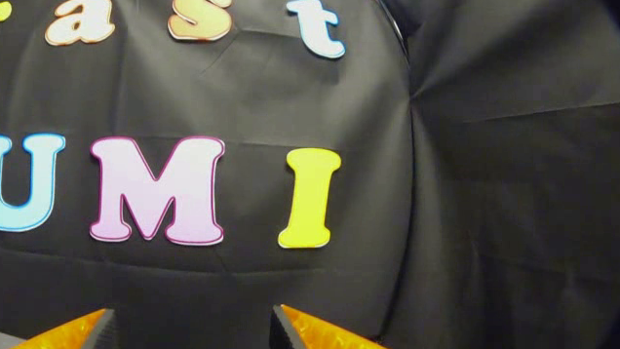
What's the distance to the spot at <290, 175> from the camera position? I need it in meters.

0.863 m

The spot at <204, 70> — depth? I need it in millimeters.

814 mm

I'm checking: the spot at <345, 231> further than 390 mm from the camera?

Yes

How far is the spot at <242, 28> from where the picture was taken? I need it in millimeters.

871 mm

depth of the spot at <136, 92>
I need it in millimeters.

737 mm

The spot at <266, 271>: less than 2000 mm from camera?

Yes

